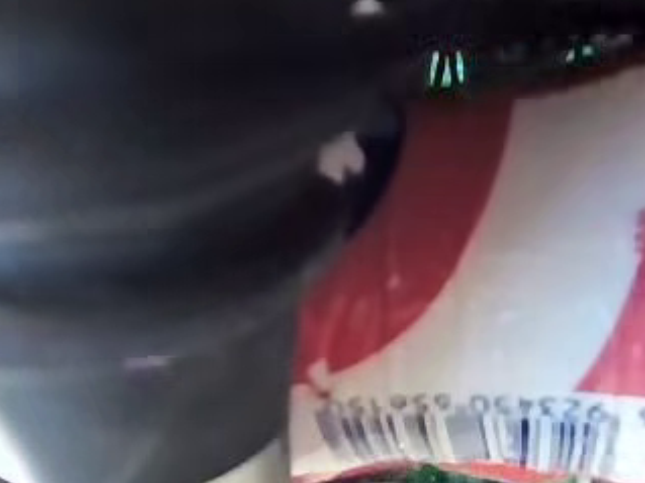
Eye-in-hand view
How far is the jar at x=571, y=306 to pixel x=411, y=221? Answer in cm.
2.7 cm

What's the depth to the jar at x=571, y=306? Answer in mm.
87 mm

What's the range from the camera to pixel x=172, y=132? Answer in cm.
5.5 cm

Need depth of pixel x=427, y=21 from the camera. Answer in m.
0.077 m

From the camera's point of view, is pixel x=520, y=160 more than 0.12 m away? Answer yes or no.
no

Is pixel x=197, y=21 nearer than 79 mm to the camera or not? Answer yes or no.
yes

